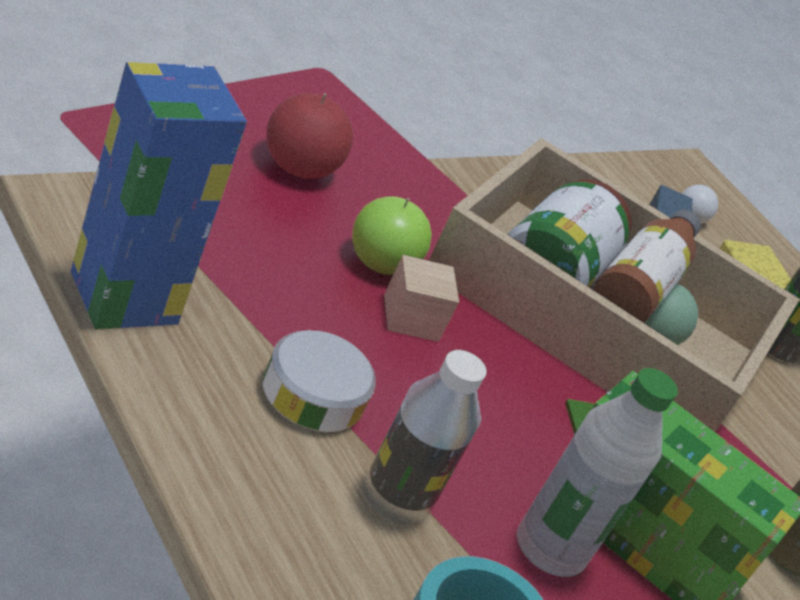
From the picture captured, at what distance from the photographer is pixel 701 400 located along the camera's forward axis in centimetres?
117.7

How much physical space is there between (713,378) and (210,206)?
18.04 inches

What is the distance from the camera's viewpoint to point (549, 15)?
338.7 centimetres

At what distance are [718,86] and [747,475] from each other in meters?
2.549

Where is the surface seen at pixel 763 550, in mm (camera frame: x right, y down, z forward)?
(264, 182, 986)

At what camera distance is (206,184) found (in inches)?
39.13

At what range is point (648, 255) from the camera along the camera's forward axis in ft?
3.969

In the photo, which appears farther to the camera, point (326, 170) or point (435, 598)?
point (326, 170)

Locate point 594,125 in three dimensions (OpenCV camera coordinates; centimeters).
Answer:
(43.4, -38.9, 302.5)

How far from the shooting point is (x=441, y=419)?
0.951 m

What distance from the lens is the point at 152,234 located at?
100.6 centimetres

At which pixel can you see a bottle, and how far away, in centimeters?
(597, 477), 96.4 centimeters

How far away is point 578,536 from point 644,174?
0.659 m

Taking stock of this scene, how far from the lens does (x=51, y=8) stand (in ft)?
8.530

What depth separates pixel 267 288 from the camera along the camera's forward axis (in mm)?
1162

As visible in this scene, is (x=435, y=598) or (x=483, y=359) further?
(x=483, y=359)

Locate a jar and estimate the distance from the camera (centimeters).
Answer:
(578,229), 123.3 centimeters
